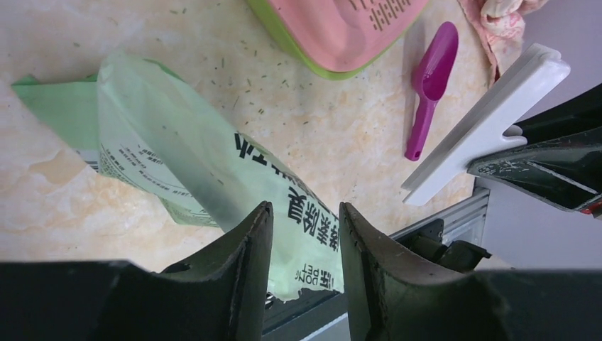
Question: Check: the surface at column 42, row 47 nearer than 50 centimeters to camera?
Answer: yes

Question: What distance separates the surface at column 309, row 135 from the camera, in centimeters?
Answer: 43.9 centimeters

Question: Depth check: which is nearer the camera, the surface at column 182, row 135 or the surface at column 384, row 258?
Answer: the surface at column 384, row 258

